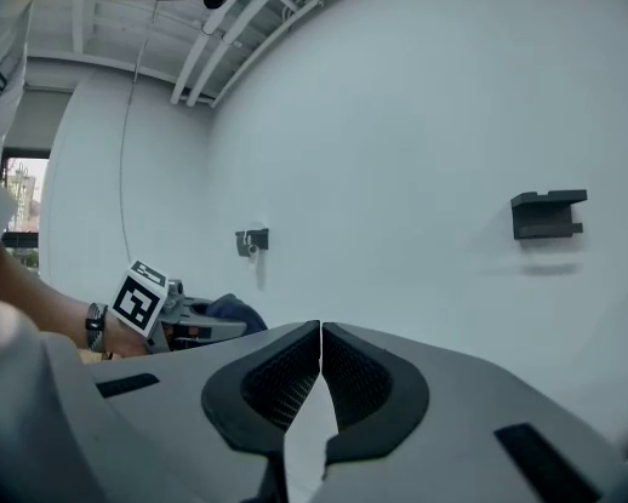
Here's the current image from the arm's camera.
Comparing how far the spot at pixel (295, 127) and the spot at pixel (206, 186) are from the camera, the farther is the spot at pixel (206, 186).
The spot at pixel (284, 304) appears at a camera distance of 86.6 cm.
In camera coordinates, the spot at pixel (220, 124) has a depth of 138.5 cm.
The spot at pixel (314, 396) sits 77.3 cm from the camera.
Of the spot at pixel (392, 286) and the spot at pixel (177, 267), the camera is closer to the spot at pixel (392, 286).
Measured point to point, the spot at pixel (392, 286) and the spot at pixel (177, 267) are 170.2 cm apart.
